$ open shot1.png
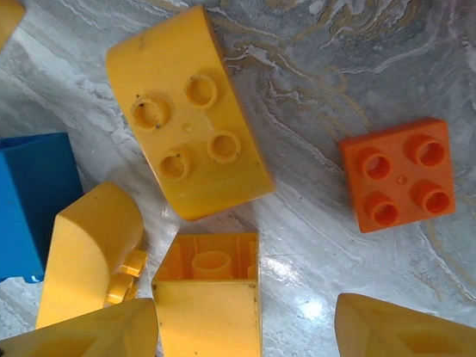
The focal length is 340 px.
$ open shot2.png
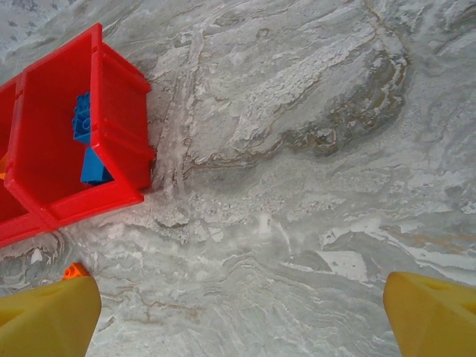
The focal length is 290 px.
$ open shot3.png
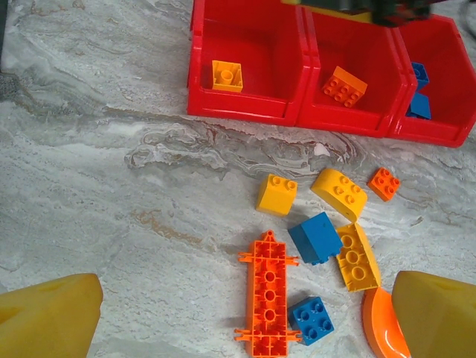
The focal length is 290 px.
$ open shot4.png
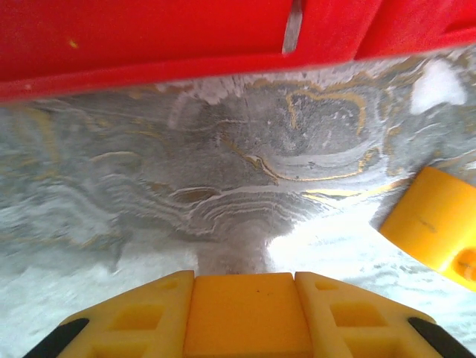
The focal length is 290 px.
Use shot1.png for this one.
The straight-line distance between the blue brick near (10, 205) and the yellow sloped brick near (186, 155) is 5.1 cm.
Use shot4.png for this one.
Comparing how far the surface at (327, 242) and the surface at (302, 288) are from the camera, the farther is the surface at (327, 242).
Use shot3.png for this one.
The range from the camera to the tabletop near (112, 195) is 27.6 cm.
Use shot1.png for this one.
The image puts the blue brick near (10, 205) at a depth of 9.4 cm.
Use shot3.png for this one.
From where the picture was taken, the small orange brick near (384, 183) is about 35.1 cm away.
